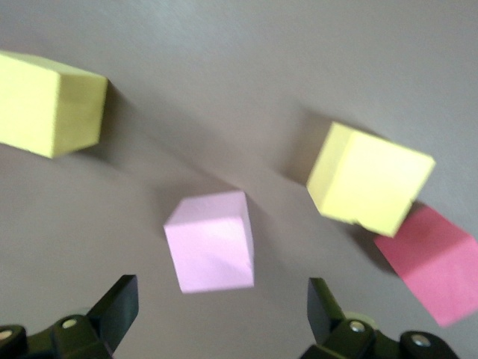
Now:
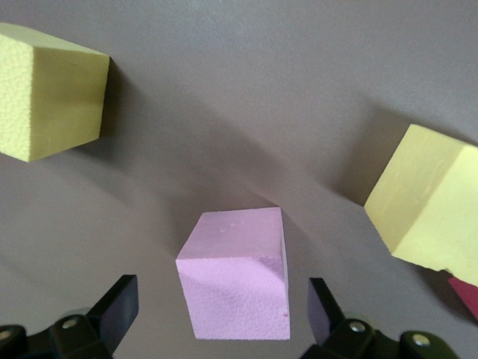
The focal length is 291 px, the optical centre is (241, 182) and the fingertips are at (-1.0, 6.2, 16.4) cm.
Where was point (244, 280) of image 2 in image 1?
[217, 241]
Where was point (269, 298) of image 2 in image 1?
[236, 253]
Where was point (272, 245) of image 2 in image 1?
[238, 214]
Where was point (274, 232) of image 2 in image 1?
[240, 207]
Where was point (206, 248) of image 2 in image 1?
[187, 219]
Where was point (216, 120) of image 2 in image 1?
[192, 125]
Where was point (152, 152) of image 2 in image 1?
[141, 152]
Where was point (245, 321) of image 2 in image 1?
[219, 274]
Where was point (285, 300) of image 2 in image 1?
[248, 254]
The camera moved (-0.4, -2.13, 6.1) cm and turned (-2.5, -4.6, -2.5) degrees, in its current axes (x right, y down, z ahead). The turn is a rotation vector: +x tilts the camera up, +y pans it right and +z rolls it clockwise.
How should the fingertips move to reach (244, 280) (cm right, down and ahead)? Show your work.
Match in image 1: (217, 241)
Lens distortion: small
With the camera's turn undone = (217, 241) rotated by (2.5, 4.6, 2.5) degrees = (238, 227)
Disparity in y = 227 − 280 = -53 px
Pixels from centre = 227 − 182 = 45 px
Depth = (focal length × move down − pixels from centre × move ahead) / disparity = (291 × (-2.13) − 45 × 6.1) / (-53) = (-619.83 − 274.5) / (-53) = -894.33 / (-53) = 16.9 cm
Right of the camera = (x − centre x) × depth / focal length = (244 − 241) × 16.9 / 291 = 0.2 cm
Down from the camera = (y − centre y) × depth / focal length = (280 − 182) × 16.9 / 291 = 5.7 cm
From the fingertips = (right, down, depth) − fingertips = (0.2, 5.7, 16.9) − (-1.0, 6.2, 16.4) = (1.2, -0.5, 0.5) cm
Between the fingers? maybe
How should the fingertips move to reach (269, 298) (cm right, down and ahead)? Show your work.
Match in image 1: (236, 253)
Lens distortion: small
With the camera's turn undone = (236, 253) rotated by (2.5, 4.6, 2.5) degrees = (257, 240)
Disparity in y = 240 − 298 = -58 px
Pixels from centre = 240 − 182 = 58 px
Depth = (focal length × move down − pixels from centre × move ahead) / disparity = (291 × (-2.13) − 58 × 6.1) / (-58) = (-619.83 − 353.8) / (-58) = -973.63 / (-58) = 16.8 cm
Right of the camera = (x − centre x) × depth / focal length = (269 − 241) × 16.8 / 291 = 1.6 cm
Down from the camera = (y − centre y) × depth / focal length = (298 − 182) × 16.8 / 291 = 6.7 cm
From the fingertips = (right, down, depth) − fingertips = (1.6, 6.7, 16.8) − (-1.0, 6.2, 16.4) = (2.6, 0.5, 0.4) cm
Between the fingers? maybe
